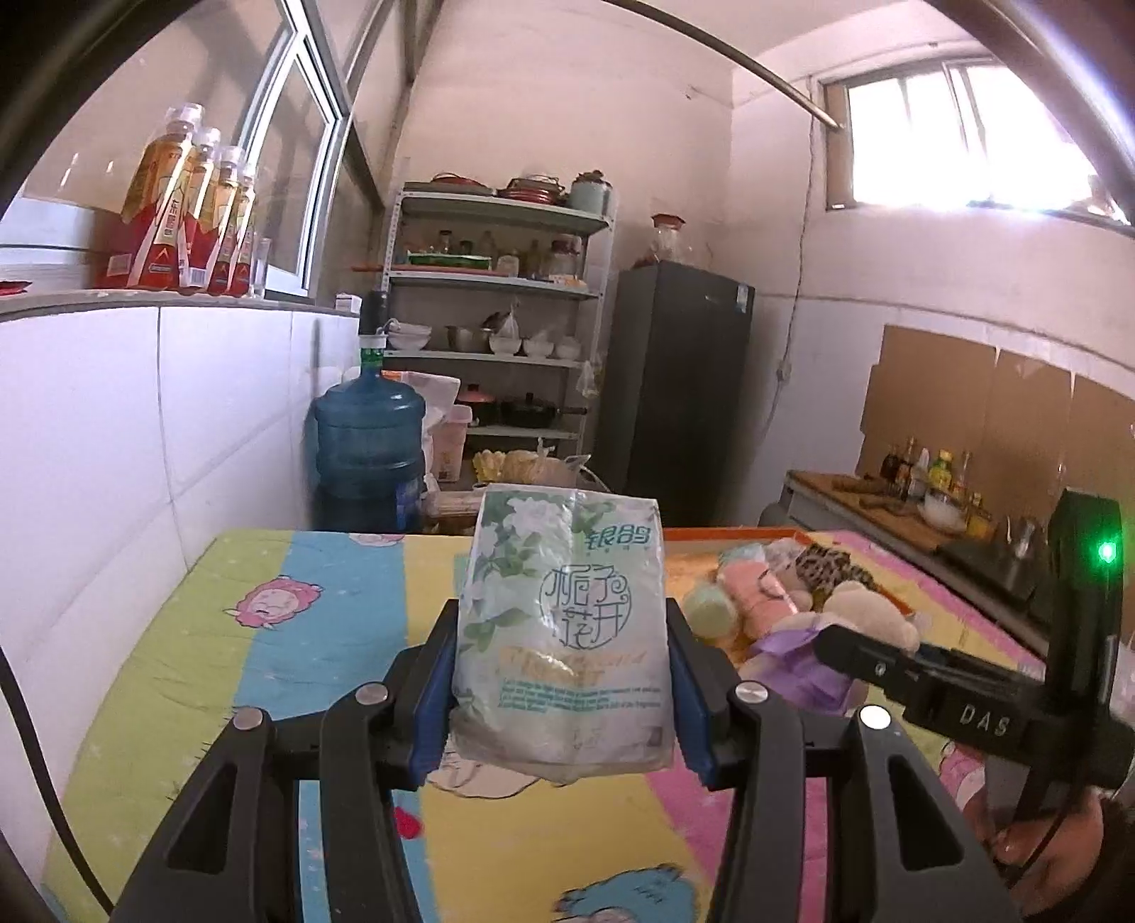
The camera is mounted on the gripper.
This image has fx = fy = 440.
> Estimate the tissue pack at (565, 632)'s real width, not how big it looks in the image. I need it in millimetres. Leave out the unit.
51
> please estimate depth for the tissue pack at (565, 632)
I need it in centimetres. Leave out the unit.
9.9
